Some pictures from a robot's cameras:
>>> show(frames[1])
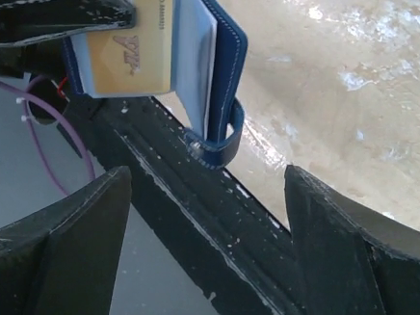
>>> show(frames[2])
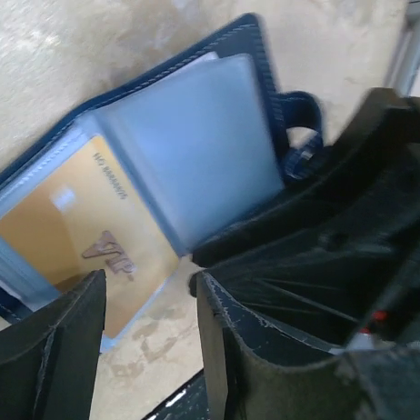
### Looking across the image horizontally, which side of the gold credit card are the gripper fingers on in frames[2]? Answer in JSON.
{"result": "right"}

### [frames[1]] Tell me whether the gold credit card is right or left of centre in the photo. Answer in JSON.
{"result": "left"}

